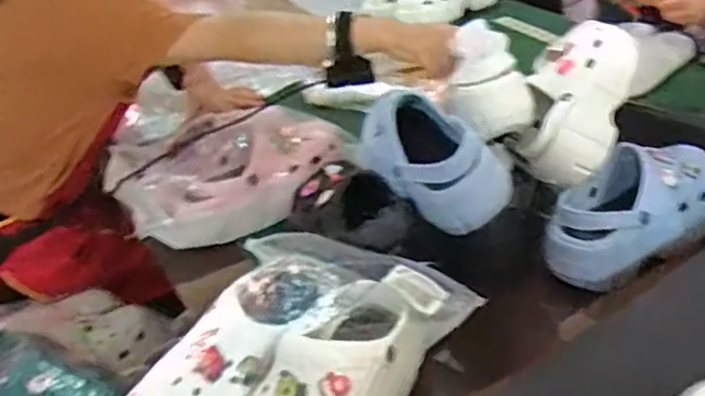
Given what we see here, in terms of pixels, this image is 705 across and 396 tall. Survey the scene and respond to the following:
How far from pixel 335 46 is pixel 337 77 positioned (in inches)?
1.74

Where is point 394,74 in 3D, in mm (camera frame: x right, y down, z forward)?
(73, -208, 1165)

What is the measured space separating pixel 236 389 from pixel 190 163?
412mm

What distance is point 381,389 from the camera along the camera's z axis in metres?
0.631

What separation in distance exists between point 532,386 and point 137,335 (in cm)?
67.6

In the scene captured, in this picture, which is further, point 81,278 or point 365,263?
point 81,278

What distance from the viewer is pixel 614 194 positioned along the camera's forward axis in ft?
2.683

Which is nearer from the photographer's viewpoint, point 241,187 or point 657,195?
point 657,195

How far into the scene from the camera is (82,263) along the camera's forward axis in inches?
49.92

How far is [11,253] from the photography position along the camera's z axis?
115.0 cm

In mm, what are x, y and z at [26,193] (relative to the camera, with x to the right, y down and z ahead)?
(-478, -9, 1110)

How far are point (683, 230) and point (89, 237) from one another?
952 millimetres

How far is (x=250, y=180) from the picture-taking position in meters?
0.929

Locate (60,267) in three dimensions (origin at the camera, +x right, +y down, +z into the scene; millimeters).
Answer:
(-477, 113, 1239)

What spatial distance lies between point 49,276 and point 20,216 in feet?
0.494

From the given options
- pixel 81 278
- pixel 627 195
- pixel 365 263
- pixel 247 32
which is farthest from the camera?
pixel 81 278

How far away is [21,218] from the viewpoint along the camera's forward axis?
44.22 inches

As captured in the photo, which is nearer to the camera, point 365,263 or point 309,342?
point 309,342

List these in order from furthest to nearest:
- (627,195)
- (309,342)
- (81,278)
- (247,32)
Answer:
(81,278) > (247,32) > (627,195) > (309,342)

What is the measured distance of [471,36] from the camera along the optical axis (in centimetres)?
83.5

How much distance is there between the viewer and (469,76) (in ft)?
2.735

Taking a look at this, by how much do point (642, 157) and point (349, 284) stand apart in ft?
1.226

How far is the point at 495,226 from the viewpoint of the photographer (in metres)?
0.824
